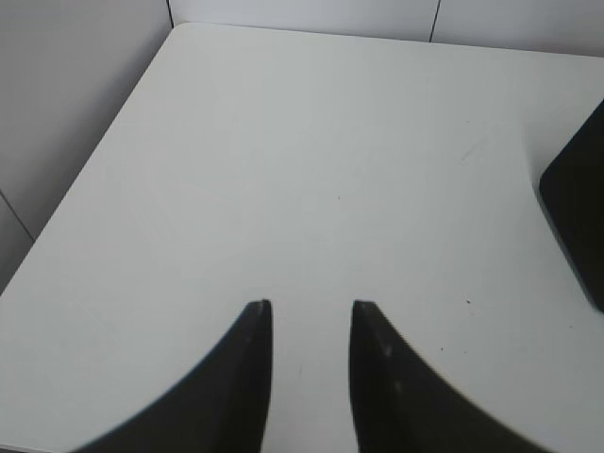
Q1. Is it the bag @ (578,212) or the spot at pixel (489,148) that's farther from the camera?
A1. The spot at pixel (489,148).

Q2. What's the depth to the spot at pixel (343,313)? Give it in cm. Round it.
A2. About 35 centimeters.

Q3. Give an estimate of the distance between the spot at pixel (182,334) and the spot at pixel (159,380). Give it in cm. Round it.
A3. About 4 centimeters.

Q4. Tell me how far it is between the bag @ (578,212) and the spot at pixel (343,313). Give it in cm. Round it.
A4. About 21 centimeters.

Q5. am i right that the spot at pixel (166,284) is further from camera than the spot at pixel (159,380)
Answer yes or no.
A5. Yes.

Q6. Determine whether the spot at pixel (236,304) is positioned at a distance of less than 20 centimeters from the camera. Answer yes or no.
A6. No.

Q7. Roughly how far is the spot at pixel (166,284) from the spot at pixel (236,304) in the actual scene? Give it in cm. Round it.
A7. About 6 centimeters.

